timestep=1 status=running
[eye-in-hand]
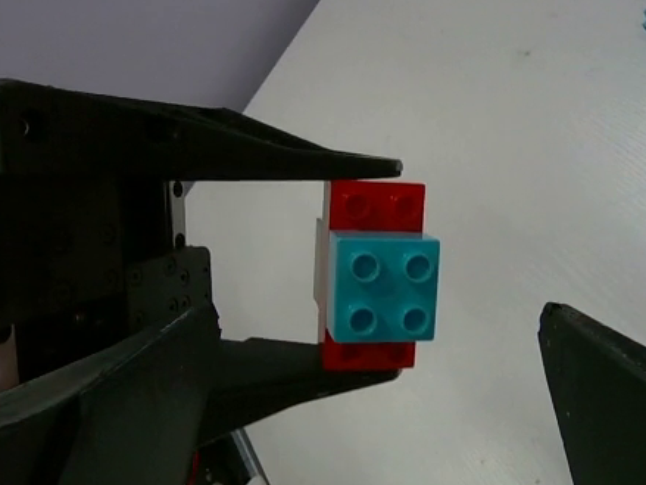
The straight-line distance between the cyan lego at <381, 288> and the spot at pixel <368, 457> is 31.0 centimeters.
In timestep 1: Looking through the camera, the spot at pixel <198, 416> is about 13.7 centimeters away.
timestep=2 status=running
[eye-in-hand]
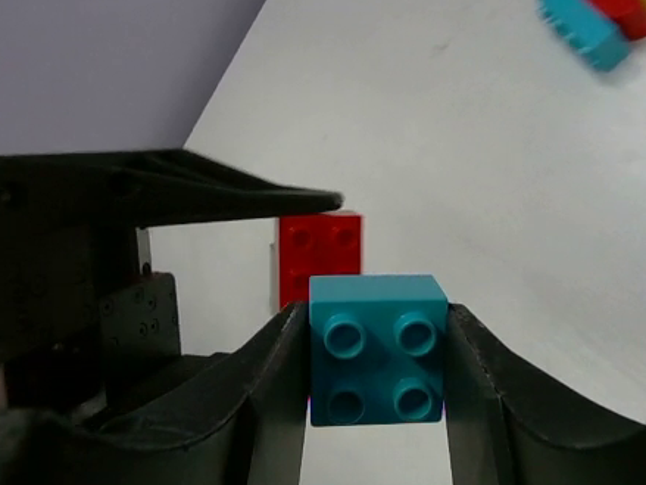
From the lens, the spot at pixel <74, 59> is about 66.3 centimeters away.
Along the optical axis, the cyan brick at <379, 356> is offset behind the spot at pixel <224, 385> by 3.9 centimeters.
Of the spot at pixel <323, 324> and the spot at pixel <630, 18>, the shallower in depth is the spot at pixel <323, 324>.
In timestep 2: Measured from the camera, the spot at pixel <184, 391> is 9.2 centimeters away.
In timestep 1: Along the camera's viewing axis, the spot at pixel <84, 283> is 17.5 centimeters out.
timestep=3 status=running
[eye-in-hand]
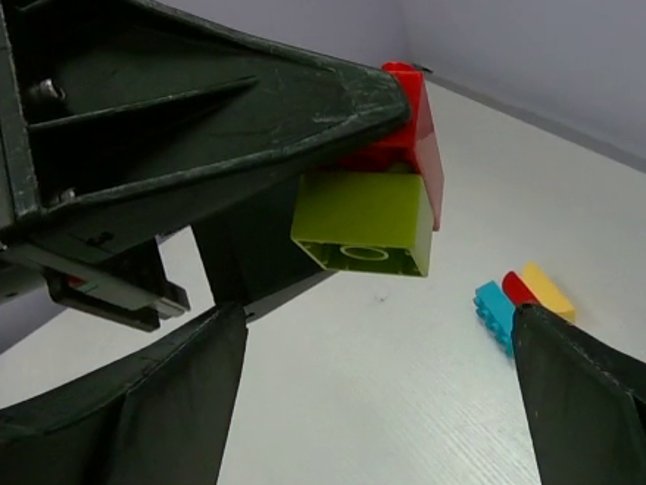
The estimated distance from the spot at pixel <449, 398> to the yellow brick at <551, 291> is 12.2 centimeters.
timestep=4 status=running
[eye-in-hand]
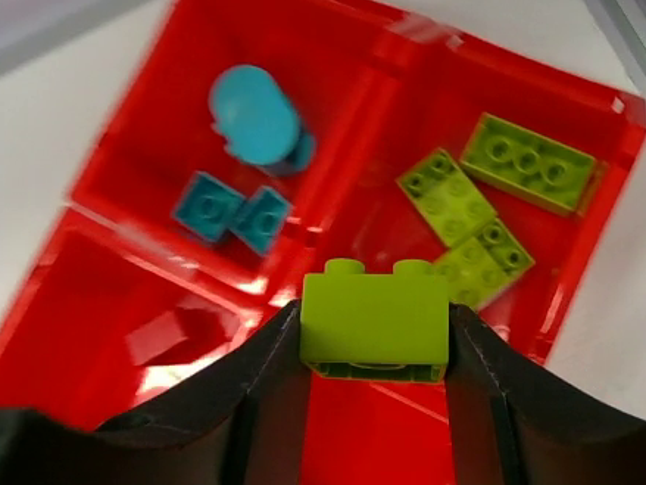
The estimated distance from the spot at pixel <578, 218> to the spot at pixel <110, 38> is 32.9 centimeters.
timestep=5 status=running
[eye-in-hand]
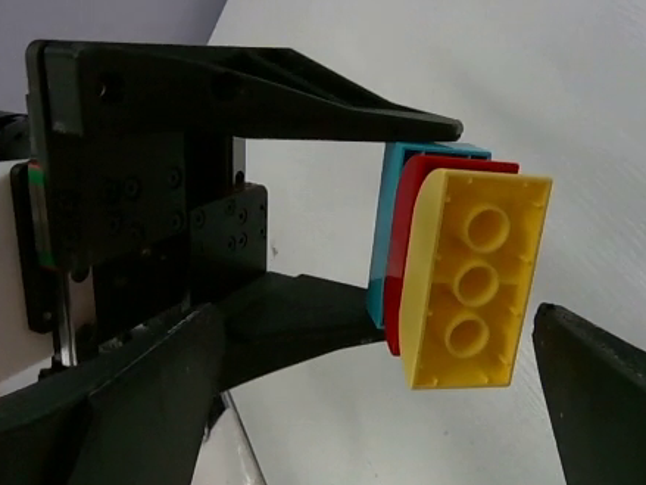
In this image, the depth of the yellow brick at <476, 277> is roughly 15.6 centimeters.
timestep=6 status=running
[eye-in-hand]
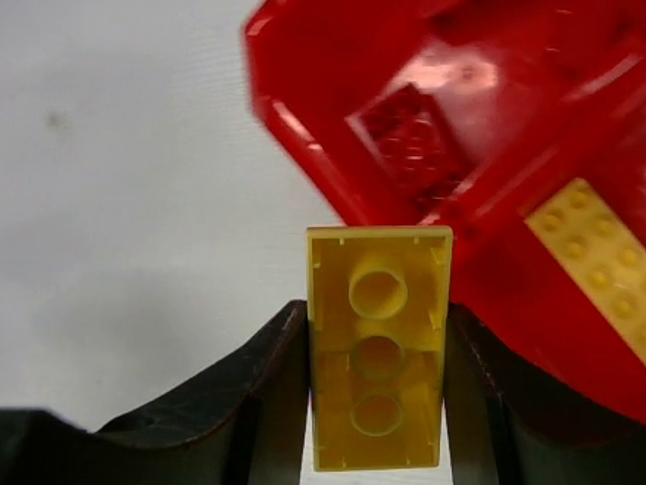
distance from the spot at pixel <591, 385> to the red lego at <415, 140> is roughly 14.0 centimeters
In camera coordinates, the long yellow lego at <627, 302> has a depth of 24.0 centimeters.
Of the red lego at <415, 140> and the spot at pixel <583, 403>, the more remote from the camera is the red lego at <415, 140>.
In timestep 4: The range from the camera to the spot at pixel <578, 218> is 25.9 centimeters.
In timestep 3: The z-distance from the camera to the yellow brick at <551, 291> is 46.6 centimeters.
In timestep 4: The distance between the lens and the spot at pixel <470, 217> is 30.4 centimeters.
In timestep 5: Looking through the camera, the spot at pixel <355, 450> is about 42.5 centimeters away.
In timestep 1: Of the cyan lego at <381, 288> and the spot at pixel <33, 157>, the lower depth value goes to the spot at pixel <33, 157>.
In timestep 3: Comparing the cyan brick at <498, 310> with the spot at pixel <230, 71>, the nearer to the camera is the spot at pixel <230, 71>.
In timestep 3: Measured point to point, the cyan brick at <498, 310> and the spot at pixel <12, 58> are 41.4 centimeters apart.
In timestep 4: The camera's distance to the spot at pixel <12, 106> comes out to 41.5 centimeters.
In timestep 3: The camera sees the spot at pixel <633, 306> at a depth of 46.5 centimeters.
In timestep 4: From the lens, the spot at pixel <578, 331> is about 30.3 centimeters away.
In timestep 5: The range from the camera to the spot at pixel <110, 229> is 17.1 centimeters.
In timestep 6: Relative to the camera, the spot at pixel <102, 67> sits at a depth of 38.2 centimeters.
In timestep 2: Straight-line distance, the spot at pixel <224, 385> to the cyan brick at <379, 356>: 4.8 centimeters.
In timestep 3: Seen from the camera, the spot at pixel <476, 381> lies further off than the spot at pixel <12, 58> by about 34.0 centimeters.
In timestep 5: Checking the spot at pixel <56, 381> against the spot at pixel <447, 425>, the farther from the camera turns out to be the spot at pixel <447, 425>.
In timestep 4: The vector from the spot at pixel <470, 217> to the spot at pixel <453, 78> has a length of 7.9 centimeters.
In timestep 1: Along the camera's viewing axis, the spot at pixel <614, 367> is 9.5 centimeters out.
